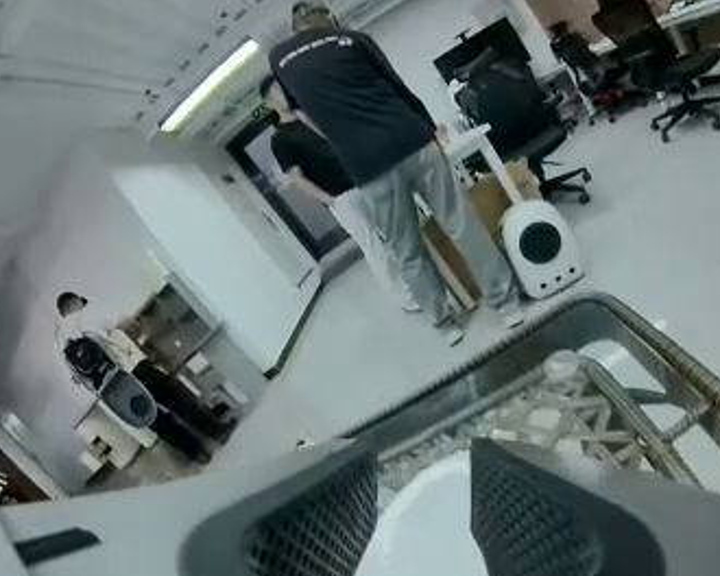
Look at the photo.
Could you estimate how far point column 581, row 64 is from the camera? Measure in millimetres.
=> Around 2458 millimetres.
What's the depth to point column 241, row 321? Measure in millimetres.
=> Around 3195 millimetres.
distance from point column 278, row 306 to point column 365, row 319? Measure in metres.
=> Around 1.516 metres.
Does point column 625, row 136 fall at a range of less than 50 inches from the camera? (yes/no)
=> No.
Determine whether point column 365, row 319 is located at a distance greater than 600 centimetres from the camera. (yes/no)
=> No.
